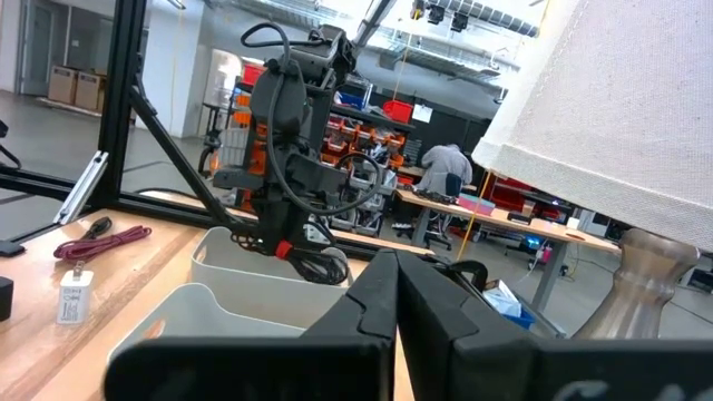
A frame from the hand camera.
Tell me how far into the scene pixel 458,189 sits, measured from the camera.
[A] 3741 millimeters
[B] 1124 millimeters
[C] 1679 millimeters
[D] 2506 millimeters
D
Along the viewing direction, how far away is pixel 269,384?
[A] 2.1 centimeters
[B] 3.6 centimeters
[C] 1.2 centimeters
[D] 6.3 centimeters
B
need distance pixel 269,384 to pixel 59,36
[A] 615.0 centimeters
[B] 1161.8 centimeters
A
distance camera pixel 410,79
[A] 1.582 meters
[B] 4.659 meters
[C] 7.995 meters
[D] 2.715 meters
B
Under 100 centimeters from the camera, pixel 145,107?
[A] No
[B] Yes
B
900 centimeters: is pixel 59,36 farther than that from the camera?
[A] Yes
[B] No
B
